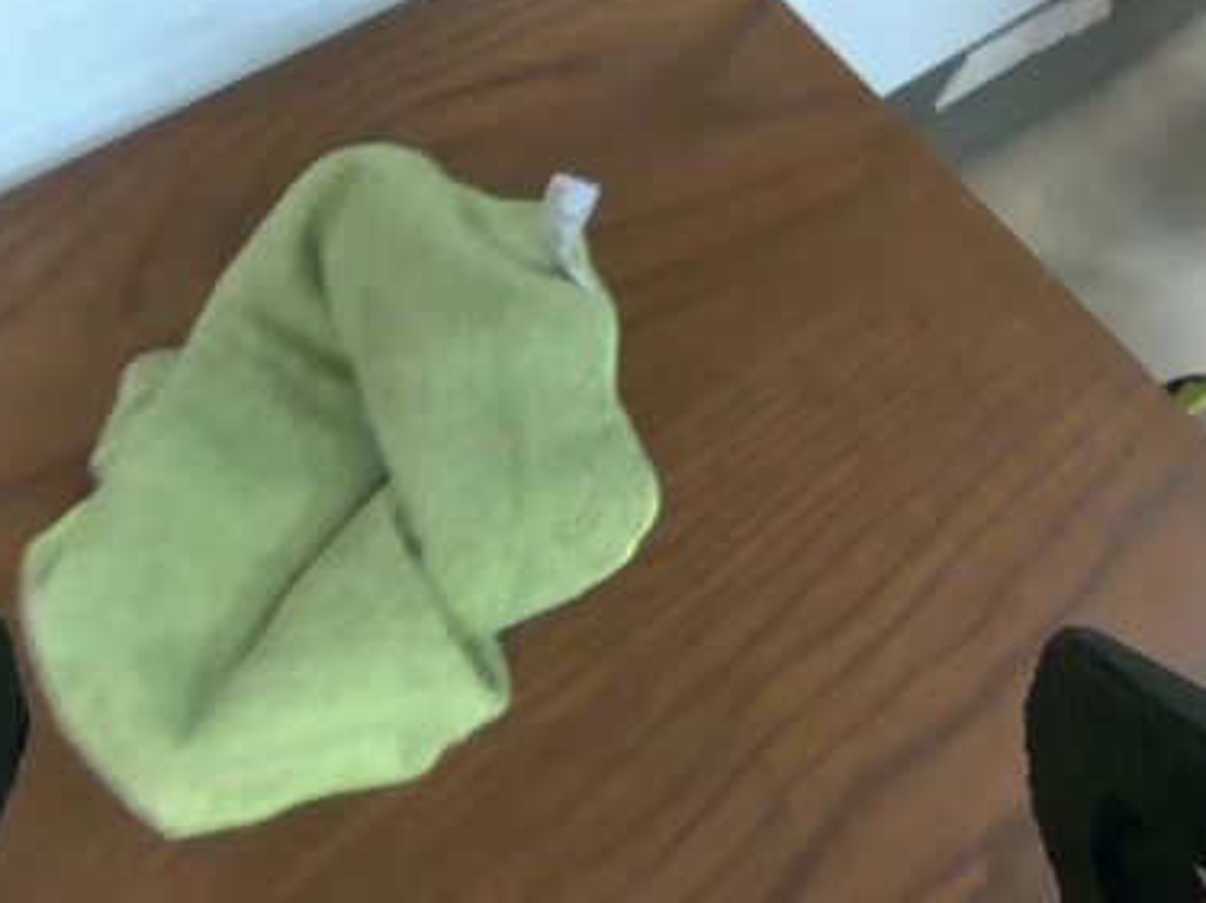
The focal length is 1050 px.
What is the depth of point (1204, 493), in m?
0.332
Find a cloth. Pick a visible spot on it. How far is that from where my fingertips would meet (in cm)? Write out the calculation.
Where the fingertips would meet: pixel (512, 703), depth ≈ 9.5 cm
Cloth: pixel (377, 486), depth ≈ 26.8 cm
Ahead = object depth − fingertip depth = 26.8 − 9.5 = 17.3 cm
Right of the fingertips ≈ -3.5 cm
Down from the fingertips ≈ 0.8 cm
Distance = √(ahead² + right² + down²) = √(17.3² + (-3.5)² + 0.8²) = 17.7 cm
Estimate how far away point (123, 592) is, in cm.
25.1
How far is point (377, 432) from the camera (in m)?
0.269
